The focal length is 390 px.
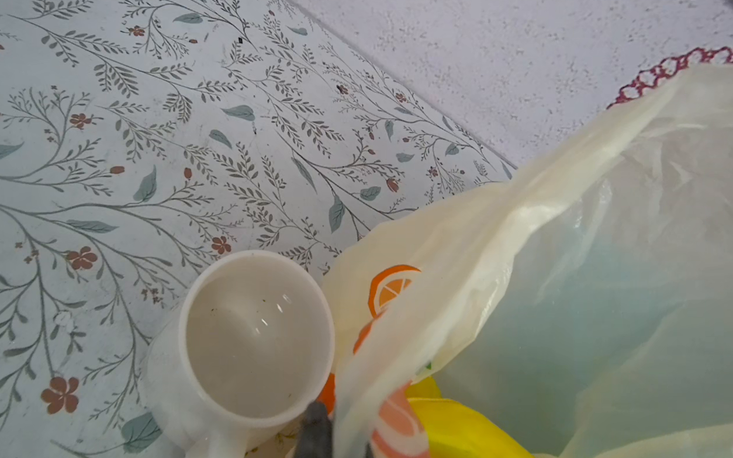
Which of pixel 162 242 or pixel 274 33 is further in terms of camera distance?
pixel 274 33

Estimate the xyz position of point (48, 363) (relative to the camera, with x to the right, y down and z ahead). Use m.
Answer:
(-0.178, 0.070, 0.213)

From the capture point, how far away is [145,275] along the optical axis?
0.258 meters

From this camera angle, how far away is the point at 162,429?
21.7 cm

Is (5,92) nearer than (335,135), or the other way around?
(5,92)

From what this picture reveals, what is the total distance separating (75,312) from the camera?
0.229m

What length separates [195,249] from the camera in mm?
283

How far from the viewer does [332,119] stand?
1.387ft

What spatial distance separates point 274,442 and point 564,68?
514 mm

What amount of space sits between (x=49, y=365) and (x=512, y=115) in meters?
0.569

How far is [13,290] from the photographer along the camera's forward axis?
217 millimetres

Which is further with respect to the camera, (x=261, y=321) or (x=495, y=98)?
(x=495, y=98)

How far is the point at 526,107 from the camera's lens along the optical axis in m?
0.556

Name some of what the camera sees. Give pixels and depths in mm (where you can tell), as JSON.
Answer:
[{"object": "yellow banana", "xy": [493, 451]}, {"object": "white mug", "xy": [256, 336], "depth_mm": 268}]

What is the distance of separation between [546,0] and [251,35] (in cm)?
34.6

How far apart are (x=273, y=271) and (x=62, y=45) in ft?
0.871

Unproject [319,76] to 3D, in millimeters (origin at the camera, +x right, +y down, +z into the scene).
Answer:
(-57, -167, 444)

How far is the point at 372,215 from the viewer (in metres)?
0.389
